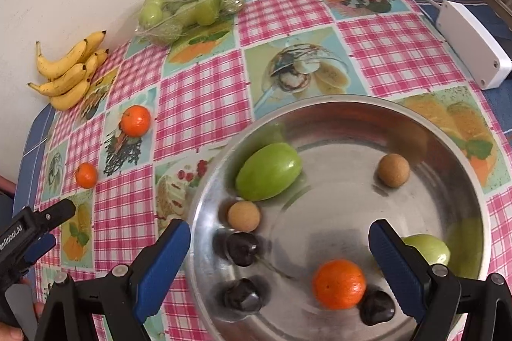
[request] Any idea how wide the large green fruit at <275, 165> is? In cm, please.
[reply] Approx. 3.7 cm
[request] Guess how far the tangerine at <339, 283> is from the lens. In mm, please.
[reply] Approx. 133 mm
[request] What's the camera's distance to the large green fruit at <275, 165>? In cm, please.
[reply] Approx. 17.4 cm
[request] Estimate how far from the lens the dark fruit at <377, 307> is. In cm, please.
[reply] Approx. 12.8 cm
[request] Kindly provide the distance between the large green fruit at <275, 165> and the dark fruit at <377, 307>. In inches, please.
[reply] Approx. 5.1 in
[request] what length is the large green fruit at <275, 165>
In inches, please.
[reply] Approx. 2.2 in
